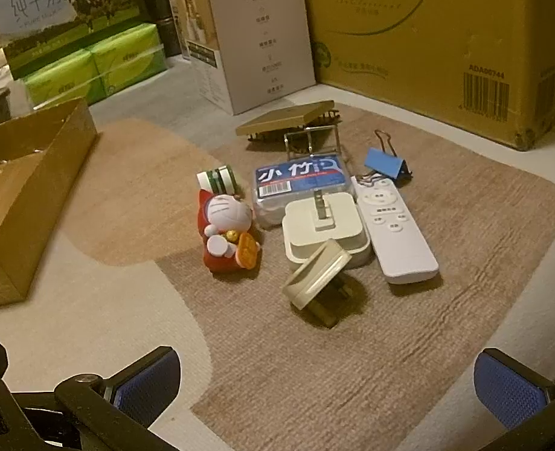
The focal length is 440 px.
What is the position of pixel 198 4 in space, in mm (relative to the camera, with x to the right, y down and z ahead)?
(-104, -278, 518)

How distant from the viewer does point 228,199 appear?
362 millimetres

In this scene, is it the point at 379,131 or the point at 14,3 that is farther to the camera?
the point at 14,3

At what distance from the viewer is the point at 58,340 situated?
0.33 m

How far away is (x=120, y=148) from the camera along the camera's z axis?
1.921 feet

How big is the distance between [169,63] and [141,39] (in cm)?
9.7

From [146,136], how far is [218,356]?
0.39 metres

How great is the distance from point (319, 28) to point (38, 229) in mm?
431

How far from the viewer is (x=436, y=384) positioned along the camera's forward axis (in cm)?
24.7

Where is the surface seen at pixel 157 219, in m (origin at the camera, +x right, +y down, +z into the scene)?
(-0.119, -0.006, 0.435)

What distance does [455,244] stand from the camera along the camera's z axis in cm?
33.3

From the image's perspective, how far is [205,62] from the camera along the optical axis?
23.26 inches

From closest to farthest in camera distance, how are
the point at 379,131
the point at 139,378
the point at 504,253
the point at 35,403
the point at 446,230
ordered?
the point at 35,403
the point at 139,378
the point at 504,253
the point at 446,230
the point at 379,131

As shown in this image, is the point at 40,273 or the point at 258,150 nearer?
the point at 40,273

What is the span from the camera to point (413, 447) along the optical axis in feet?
0.73

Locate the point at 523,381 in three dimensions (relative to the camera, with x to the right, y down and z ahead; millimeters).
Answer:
(56, 36, 89)

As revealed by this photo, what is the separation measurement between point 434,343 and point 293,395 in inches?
3.74

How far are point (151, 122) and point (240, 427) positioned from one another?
1.620 feet

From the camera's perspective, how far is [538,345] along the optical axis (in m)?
0.27

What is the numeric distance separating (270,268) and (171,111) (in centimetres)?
38.5

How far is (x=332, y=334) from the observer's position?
11.61 inches

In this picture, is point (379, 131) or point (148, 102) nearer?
point (379, 131)

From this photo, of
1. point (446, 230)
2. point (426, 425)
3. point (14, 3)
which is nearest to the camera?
point (426, 425)
